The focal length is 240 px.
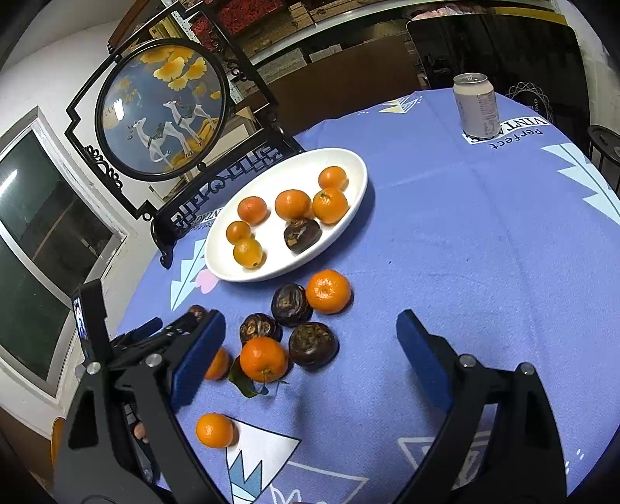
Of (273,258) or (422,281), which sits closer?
(422,281)

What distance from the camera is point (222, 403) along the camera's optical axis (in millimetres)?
189

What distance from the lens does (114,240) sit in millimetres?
1075

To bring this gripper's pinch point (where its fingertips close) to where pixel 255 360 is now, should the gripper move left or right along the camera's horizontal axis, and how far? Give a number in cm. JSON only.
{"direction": "left", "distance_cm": 4.5}

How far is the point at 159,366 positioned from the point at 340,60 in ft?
3.741

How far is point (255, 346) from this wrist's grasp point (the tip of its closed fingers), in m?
0.080

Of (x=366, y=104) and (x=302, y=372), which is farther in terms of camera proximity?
(x=366, y=104)

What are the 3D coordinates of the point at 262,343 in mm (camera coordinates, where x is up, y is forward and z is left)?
(-80, 180, 39)

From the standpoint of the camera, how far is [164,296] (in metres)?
0.380

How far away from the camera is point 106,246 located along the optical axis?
1.026 metres

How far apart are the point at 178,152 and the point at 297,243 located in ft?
1.155

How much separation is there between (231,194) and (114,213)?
1.102 m

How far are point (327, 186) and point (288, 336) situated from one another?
188 millimetres

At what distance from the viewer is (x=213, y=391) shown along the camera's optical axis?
20.3cm

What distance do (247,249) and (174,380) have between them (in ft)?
0.711

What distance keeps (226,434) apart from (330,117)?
3.868 feet

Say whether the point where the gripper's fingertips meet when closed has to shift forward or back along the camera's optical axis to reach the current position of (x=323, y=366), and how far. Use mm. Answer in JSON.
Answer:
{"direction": "forward", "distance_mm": 48}

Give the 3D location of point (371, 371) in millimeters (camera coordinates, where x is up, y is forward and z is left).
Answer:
(-94, 157, -46)

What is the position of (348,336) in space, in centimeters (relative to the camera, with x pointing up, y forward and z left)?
(-7.5, 18.5, -3.2)

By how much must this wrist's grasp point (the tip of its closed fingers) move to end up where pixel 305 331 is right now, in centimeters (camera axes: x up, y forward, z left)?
(-3.3, 5.4, 0.5)

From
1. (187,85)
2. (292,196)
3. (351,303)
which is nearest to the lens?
(351,303)

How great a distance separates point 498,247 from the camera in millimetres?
160

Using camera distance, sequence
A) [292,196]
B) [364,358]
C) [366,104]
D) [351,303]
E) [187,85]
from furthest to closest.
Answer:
[366,104] > [187,85] > [292,196] > [351,303] > [364,358]

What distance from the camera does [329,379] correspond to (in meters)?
0.167

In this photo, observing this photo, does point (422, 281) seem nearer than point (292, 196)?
Yes

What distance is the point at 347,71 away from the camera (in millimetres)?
834

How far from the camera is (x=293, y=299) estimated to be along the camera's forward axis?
21.2 centimetres
